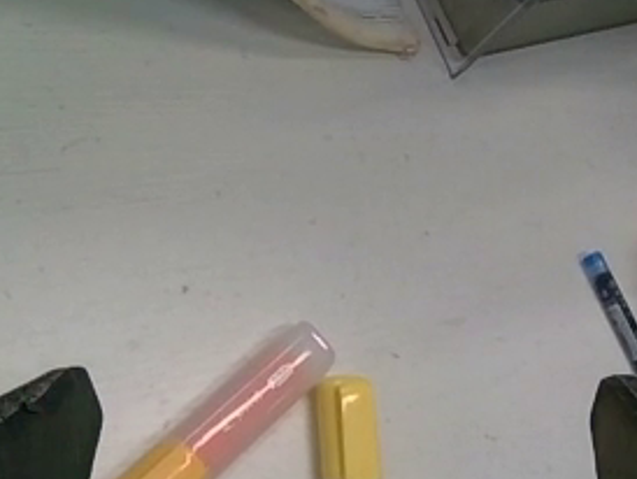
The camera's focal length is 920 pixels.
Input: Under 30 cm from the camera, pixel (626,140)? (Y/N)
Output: N
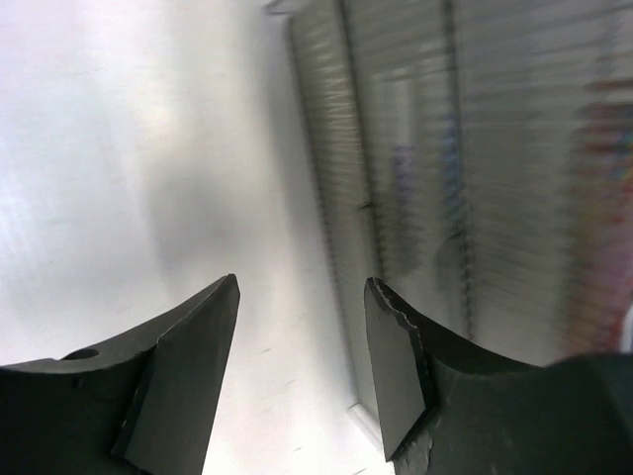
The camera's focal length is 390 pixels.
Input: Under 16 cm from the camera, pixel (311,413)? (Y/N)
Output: N
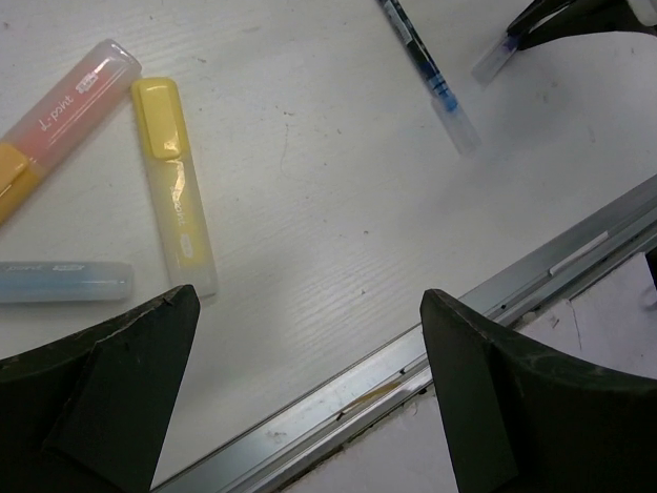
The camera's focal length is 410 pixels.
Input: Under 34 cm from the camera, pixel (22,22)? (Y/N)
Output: Y
